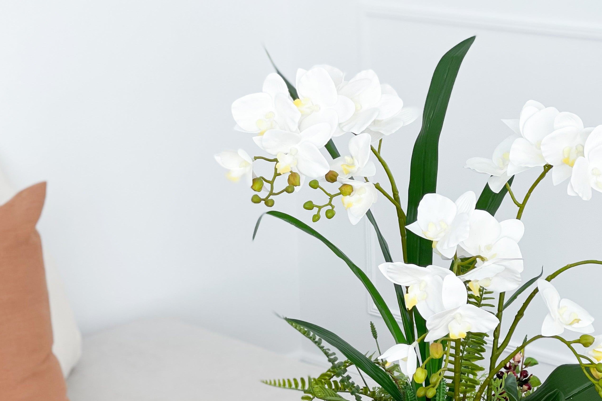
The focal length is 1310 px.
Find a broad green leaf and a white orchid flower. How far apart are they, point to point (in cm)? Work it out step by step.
Broad green leaf: at (431, 146), depth ≈ 152.3 cm
White orchid flower: at (495, 250), depth ≈ 141.6 cm
Difference in the image plane ≈ 13.9 cm
Depth difference = 152.3 - 141.6 = 10.7 cm
Total distance = sqrt(difference in the image plane^2 + depth difference^2) = sqrt(13.9^2 + 10.7^2) = 17.5 cm
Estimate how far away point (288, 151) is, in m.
1.409
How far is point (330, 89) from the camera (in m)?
1.414
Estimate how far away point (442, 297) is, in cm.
137.5
